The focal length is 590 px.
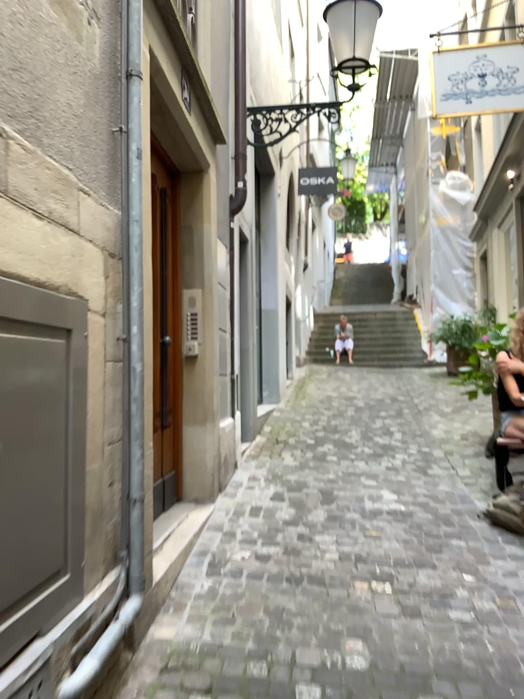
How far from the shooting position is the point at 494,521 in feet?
11.5

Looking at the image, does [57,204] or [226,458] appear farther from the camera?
[226,458]

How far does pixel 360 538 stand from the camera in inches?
126

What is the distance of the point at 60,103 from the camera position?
5.35ft

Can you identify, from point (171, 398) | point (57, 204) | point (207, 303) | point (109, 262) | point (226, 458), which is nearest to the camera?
point (57, 204)

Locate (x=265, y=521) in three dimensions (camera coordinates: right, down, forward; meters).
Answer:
(0.01, 1.01, 3.43)

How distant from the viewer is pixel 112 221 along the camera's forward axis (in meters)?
1.98

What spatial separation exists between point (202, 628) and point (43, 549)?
1.04m

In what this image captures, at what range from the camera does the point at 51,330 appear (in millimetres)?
1537

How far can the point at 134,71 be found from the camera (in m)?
2.13

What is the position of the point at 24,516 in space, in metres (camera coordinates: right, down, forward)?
(-0.56, 0.39, 1.38)

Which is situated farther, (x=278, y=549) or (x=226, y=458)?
(x=226, y=458)

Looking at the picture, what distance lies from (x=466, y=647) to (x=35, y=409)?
1.78m

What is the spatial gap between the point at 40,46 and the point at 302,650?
2.10 metres

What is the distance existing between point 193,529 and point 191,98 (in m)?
2.36

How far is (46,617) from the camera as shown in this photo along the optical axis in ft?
4.86

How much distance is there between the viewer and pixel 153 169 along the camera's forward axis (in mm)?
3006

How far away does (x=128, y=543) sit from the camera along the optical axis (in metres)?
2.04

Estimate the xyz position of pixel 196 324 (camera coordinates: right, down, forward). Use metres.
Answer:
(-0.42, -0.14, 3.71)

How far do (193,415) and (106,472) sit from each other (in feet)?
5.72

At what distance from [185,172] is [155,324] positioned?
1.01m

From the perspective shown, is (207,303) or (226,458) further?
(226,458)

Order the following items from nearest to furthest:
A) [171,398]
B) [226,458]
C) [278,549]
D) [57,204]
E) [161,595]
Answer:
[57,204], [161,595], [278,549], [171,398], [226,458]
